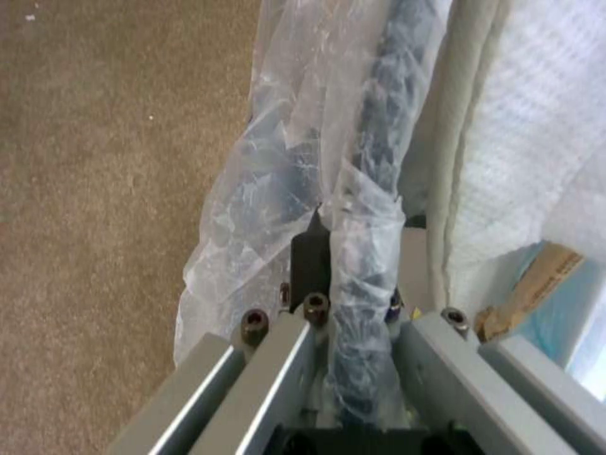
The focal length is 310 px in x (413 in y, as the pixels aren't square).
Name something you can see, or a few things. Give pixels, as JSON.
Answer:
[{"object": "bag", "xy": [285, 183]}]

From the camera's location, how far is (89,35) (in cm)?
47.1

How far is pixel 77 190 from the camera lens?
41.1cm

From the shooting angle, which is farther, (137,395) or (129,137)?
(129,137)

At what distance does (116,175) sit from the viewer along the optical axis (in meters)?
0.42

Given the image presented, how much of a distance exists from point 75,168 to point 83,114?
66 mm

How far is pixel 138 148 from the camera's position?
0.43 metres

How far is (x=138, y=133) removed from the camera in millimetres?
435

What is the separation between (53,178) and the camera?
1.360 ft

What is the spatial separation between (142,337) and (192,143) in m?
0.20

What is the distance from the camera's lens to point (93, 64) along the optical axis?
0.46m

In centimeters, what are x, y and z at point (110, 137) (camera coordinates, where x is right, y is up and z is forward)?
(-27.0, 9.8, 43.1)

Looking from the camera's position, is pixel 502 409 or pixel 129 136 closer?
pixel 502 409

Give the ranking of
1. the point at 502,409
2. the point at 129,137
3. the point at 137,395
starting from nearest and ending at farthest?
1. the point at 502,409
2. the point at 137,395
3. the point at 129,137

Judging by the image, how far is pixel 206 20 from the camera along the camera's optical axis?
489 mm

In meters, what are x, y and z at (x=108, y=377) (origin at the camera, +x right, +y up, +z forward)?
(-0.225, -0.130, 0.355)

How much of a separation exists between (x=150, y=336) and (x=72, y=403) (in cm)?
9.9

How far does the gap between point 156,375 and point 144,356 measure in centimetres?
2.4
